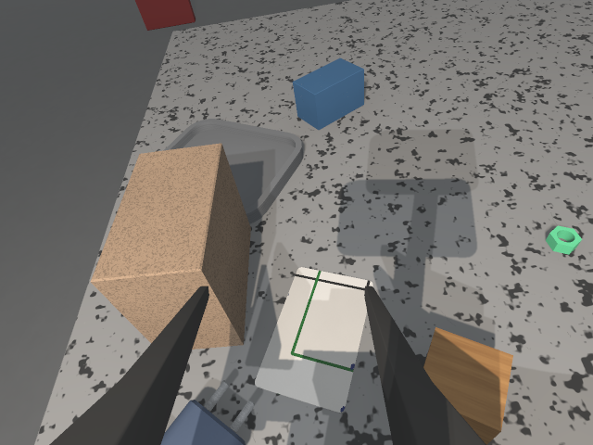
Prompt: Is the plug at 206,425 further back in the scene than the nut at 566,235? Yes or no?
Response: no

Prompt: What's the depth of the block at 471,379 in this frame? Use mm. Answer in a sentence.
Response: The range from the camera to the block at 471,379 is 176 mm.

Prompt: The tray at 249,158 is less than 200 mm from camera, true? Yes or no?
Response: no

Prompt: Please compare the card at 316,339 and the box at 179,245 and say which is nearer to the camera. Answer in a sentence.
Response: Checking the card at 316,339 against the box at 179,245, the one with less depth is the box.

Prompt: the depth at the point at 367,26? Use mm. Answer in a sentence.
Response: The z-distance from the camera to the point at 367,26 is 520 mm.

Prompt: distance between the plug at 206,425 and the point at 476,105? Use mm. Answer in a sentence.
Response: The actual distance between the plug at 206,425 and the point at 476,105 is close to 358 mm.

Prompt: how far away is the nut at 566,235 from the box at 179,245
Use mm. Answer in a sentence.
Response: Measured point to point, the box at 179,245 and the nut at 566,235 are 250 mm apart.

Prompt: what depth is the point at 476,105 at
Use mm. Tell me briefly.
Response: The depth at the point at 476,105 is 372 mm.

